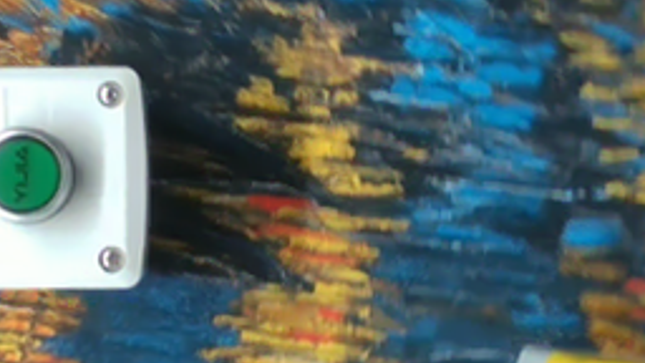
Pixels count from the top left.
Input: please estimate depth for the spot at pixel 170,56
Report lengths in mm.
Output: 428 mm
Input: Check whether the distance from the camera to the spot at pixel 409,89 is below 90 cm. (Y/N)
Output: Y
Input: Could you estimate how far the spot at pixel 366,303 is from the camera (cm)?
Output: 43 cm
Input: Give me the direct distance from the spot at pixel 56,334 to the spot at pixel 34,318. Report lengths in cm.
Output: 1 cm
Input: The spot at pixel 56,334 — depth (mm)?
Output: 417 mm
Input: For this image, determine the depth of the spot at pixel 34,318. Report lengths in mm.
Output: 416 mm
